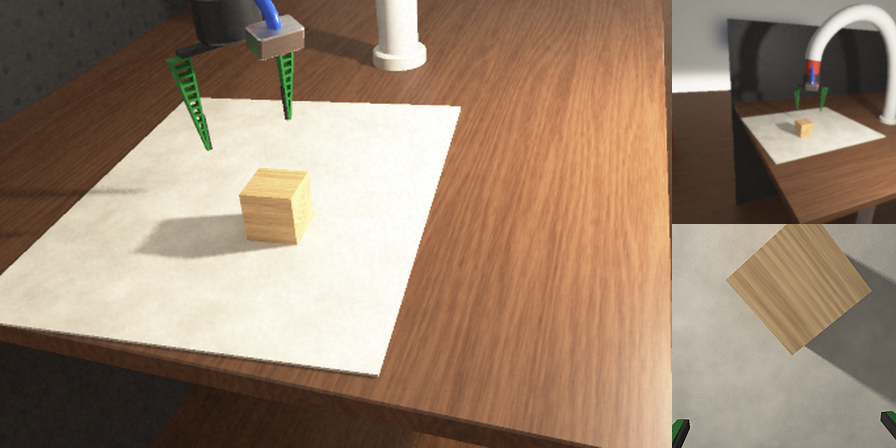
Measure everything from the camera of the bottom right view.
Query: Q: how far are the fingertips from the cube seen at column 799, row 284? Round it.
Result: approx 7 centimeters
